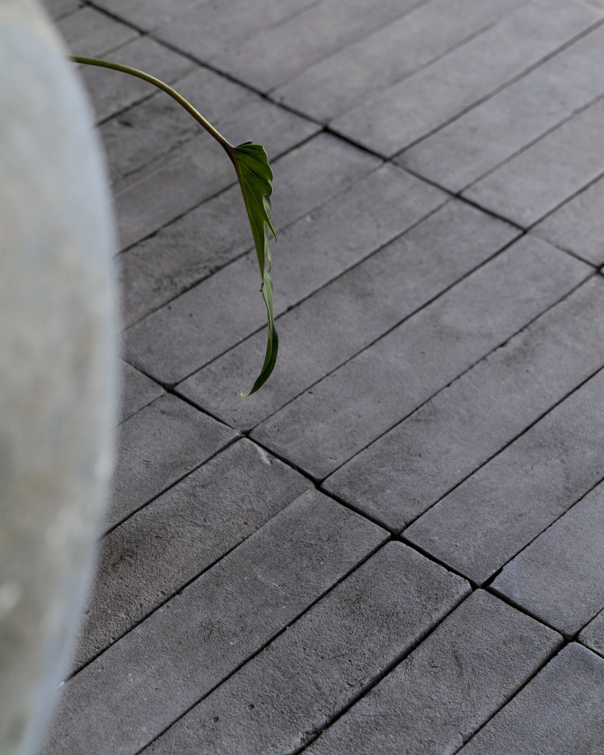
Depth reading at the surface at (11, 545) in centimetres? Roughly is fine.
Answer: 39
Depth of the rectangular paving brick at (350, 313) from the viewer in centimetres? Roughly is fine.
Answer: 97
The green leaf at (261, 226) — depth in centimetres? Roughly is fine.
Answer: 67
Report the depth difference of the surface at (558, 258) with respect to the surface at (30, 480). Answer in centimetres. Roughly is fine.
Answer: 61
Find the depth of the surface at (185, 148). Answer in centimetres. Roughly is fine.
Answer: 113
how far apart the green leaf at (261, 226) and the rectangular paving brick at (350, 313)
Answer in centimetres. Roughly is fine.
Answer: 31
